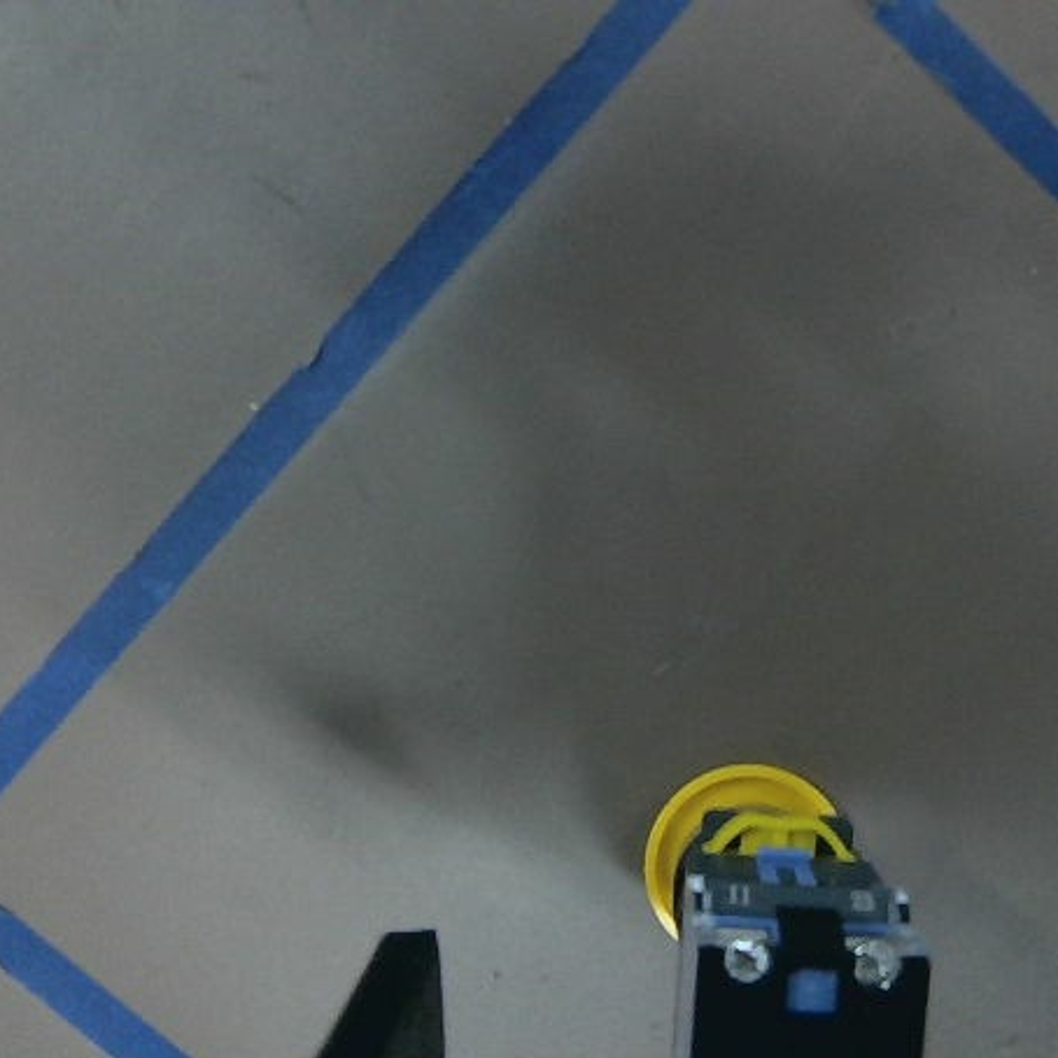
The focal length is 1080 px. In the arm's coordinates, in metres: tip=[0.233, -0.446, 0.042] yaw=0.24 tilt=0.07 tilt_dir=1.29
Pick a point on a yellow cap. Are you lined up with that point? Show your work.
Yellow cap: pixel (735, 786)
Going straight down, the gripper lands at: (754, 950)
Offset right in the picture ≈ 0.000 m
Offset up in the picture ≈ 0.013 m
Picture right, in the arm's axes = (cos(yaw), sin(yaw)) = (cos(0.24), sin(0.24)) = (0.971, 0.238)
Picture up, in the arm's axes = (-sin(yaw), cos(yaw)) = (-0.238, 0.971)
Move = offset right × picture right + offset up × picture up = 0.000 × (0.971, 0.238) + 0.013 × (-0.238, 0.971) = (-0.003, 0.013) m
New position = tip + move = (0.233, -0.446) + (-0.003, 0.013) = (0.230, -0.433) m
Distance to move = √((-0.003)² + 0.013²) = 0.013 m
Lined up (within 0.02 m)? 0.013 < 0.02, so yes
